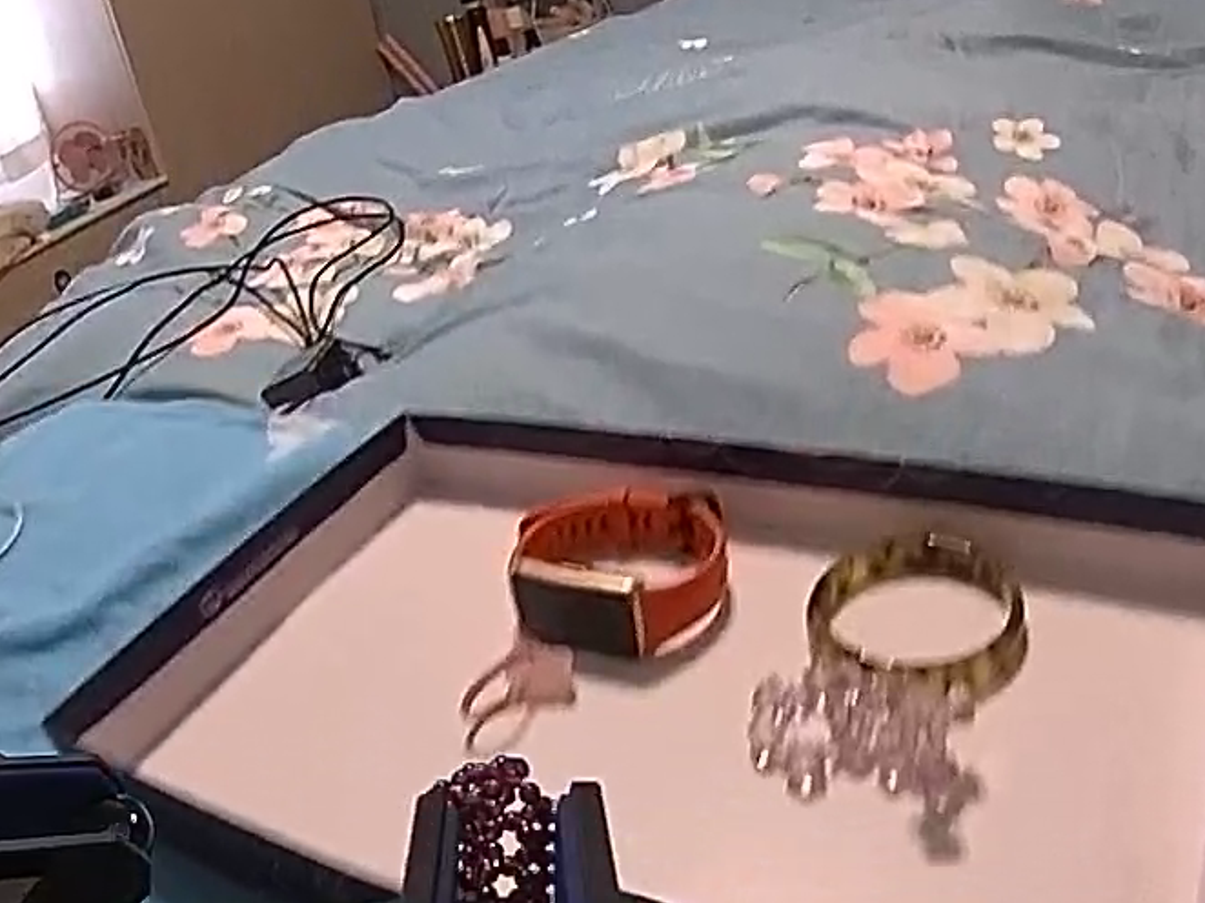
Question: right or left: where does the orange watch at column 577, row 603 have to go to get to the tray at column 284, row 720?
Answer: left

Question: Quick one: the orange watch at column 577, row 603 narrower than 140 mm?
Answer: yes

